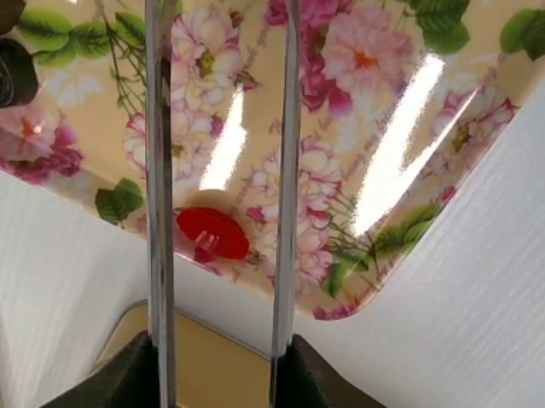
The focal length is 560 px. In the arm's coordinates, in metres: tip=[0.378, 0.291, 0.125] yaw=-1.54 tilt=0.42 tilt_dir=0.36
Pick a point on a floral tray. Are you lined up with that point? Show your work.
Floral tray: at (434, 30)
Spot straight below the gripper: (258, 207)
Gap right in the picture ≈ 0.061 m
Gap up in the picture ≈ 0.072 m
Picture right, in the arm's axes = (cos(yaw), sin(yaw)) = (cos(-1.54), sin(-1.54)) = (0.031, -1.000)
Picture up, in the arm's axes = (-sin(yaw), cos(yaw)) = (1.000, 0.031)
Move = gap right × picture right + gap up × picture up = 0.061 × (0.031, -1.000) + 0.072 × (1.000, 0.031) = (0.074, -0.059) m
Target = tip + move = (0.378, 0.291) + (0.074, -0.059) = (0.452, 0.232) m
Length of the move = √(0.074² + (-0.059)²) = 0.095 m
Lined up (within 0.02 m)? 0.095 ≥ 0.02, so no
